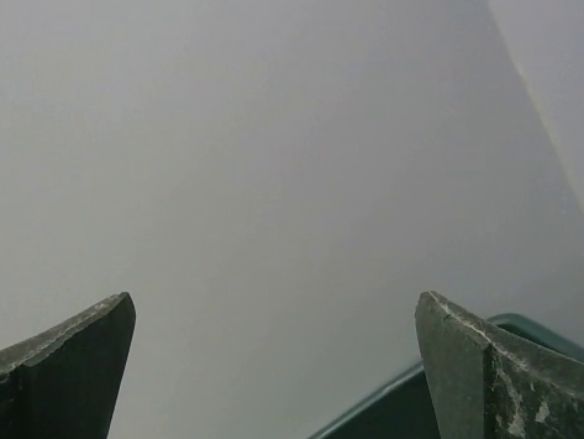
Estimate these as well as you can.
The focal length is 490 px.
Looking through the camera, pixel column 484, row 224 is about 39.2 centimeters away.
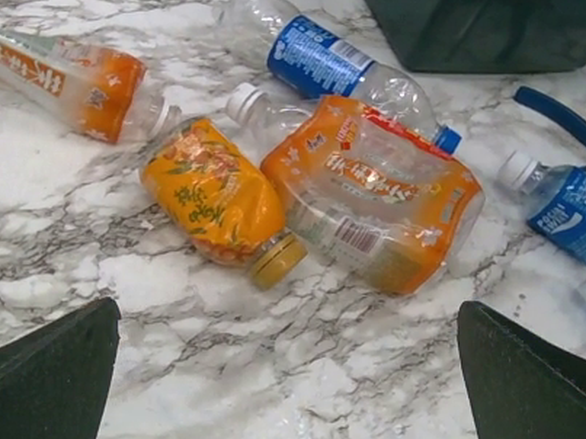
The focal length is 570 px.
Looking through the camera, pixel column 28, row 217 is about 37.3 centimeters away.
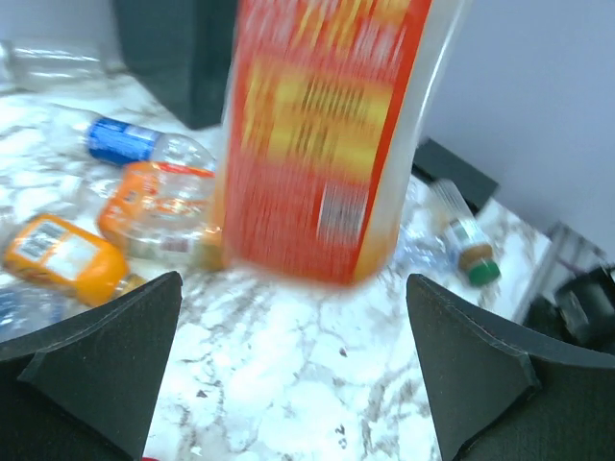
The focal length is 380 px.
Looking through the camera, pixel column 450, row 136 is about 72.8 centimeters away.
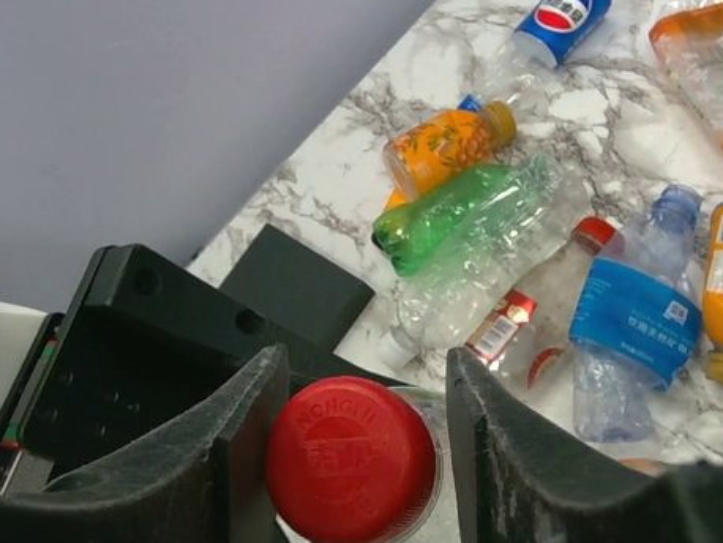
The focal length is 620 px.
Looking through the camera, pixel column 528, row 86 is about 59.5 centimeters away.
